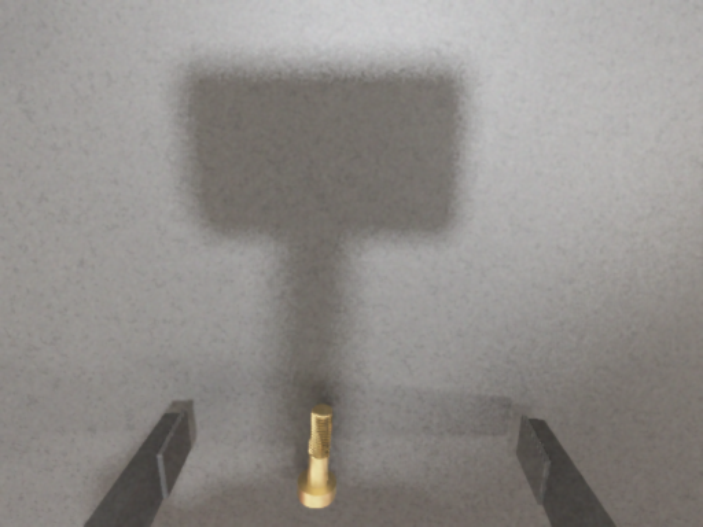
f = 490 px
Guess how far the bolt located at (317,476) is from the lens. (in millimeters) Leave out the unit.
116
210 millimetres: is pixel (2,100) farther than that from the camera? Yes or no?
No.
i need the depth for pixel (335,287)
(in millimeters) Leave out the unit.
108
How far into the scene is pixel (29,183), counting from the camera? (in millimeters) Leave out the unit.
101
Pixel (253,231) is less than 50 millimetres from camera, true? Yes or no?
No.
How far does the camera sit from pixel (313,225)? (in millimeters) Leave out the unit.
103
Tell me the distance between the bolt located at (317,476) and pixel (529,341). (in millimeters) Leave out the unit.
59
